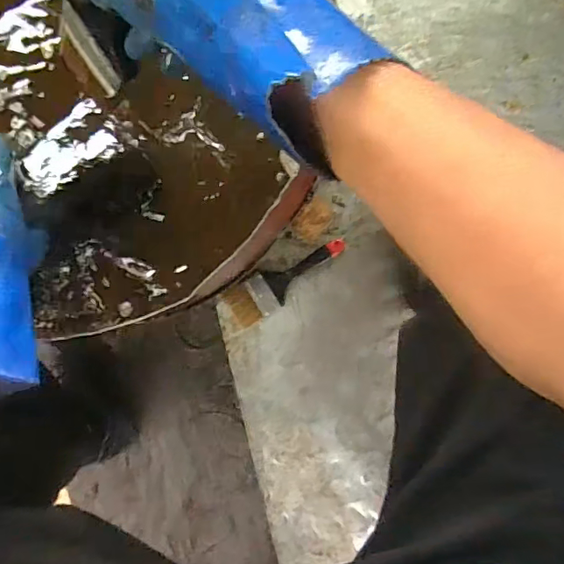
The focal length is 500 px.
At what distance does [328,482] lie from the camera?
0.824 metres

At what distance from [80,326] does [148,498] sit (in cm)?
44.7

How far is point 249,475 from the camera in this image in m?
0.819

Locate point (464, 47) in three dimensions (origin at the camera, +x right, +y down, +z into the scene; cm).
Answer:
(29.5, -37.8, 80.6)

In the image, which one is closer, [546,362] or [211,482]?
[546,362]

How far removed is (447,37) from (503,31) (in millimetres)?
94

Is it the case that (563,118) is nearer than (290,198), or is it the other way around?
(290,198)

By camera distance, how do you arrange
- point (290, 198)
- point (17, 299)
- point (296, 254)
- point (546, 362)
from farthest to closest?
1. point (296, 254)
2. point (290, 198)
3. point (17, 299)
4. point (546, 362)

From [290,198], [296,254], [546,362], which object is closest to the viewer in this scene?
[546,362]

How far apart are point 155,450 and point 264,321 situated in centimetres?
28.8

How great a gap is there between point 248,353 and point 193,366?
0.101 meters

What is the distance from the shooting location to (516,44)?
2.644 feet

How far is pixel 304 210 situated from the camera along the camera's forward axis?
601 mm

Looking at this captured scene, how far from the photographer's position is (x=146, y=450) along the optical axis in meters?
0.829

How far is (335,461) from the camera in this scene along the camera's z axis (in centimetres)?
82.4

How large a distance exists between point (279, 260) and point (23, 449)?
1.433ft

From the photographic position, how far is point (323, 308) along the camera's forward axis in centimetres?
80.1

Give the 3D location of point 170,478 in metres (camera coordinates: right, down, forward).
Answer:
(-0.187, 0.330, 0.837)

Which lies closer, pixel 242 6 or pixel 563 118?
pixel 242 6

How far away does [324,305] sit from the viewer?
800 millimetres

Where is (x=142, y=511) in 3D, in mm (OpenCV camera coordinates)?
(-233, 382, 833)

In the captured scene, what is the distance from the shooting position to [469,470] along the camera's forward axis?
0.325 meters

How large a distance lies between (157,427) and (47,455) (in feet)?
0.632
